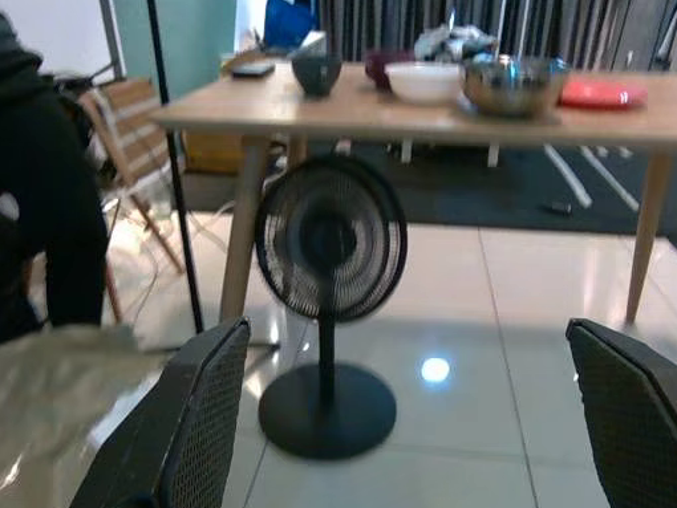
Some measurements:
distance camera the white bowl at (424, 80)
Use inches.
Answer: Around 35.5 in.
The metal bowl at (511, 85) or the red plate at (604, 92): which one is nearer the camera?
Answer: The metal bowl.
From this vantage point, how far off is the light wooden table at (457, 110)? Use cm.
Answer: Around 85.4 cm.
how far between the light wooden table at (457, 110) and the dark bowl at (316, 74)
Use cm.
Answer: Around 23.8 cm.
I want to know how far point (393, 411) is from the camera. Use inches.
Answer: Around 44.9 in.
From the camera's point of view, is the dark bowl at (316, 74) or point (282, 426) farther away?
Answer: Point (282, 426).
